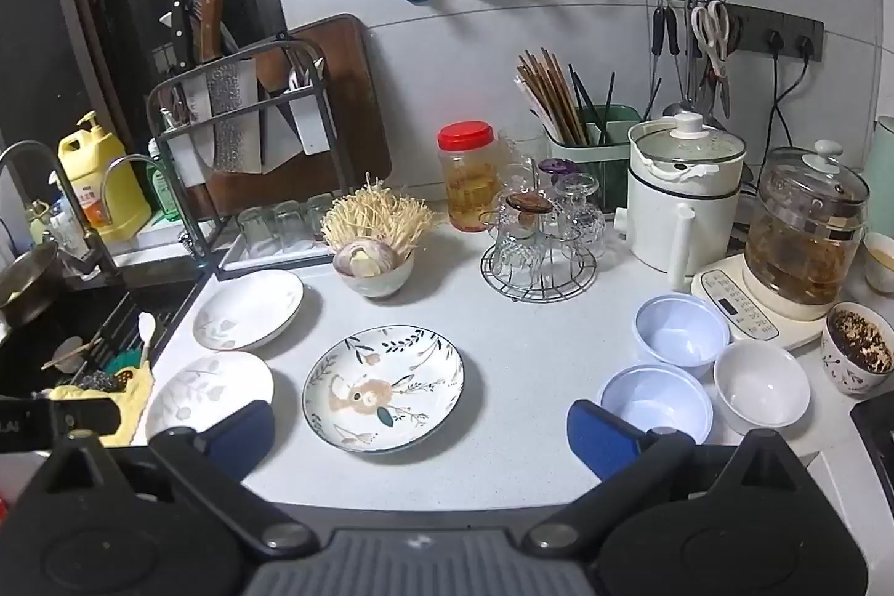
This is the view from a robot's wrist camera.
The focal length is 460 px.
> Which of these two is further from the camera: the white bowl at (648, 396), the white pot at (665, 215)?
The white pot is further away.
> Would a 11 centimeters slot accommodate the flower-patterned plate at (385, 387) widthwise? (Y/N)
N
